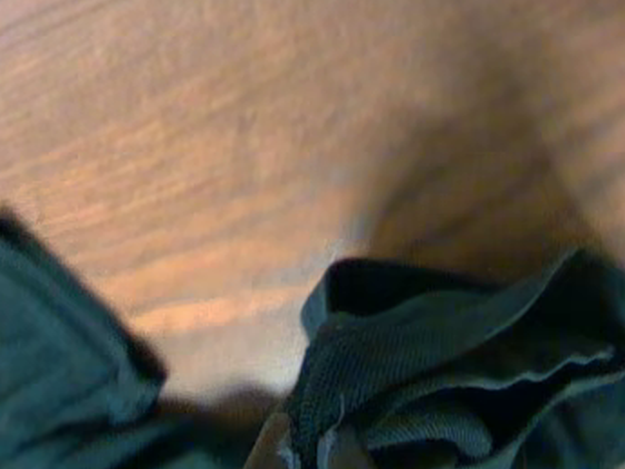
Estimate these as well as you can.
[request] What distance is the spot at 573,325 from the camera at?
[reply] Approx. 25.1 cm
[request] Along the viewing direction, how far away is the spot at 533,76?
[reply] Approx. 26.5 cm
[request] Of the spot at 62,200 and the spot at 622,2, which is a longer way from the camera?
[reply] The spot at 62,200
[request] How far does the spot at 549,102 lie from the point of view of this shot?
[reply] Approx. 26.3 cm
